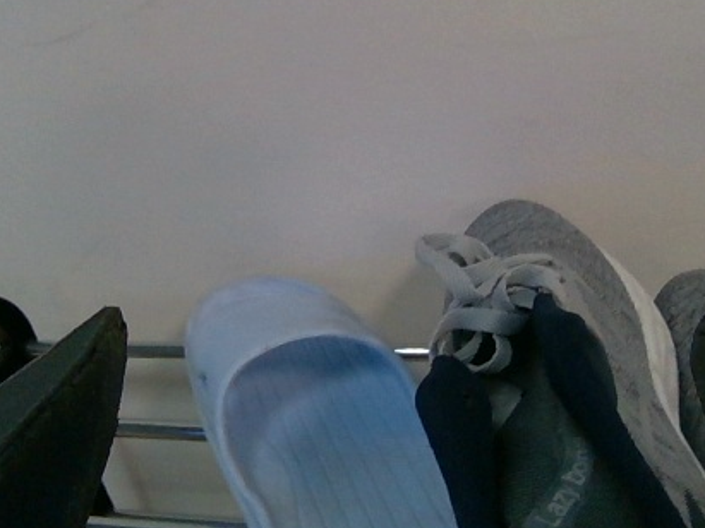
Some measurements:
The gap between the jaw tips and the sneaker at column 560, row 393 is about 3.8 inches.
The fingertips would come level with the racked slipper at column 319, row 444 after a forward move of 5.1 inches.
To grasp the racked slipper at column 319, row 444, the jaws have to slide left.
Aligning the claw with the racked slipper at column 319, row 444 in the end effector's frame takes 0.9 inches left and 7.4 inches down.
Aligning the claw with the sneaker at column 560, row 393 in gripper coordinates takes 1.8 inches right and 2.7 inches down.
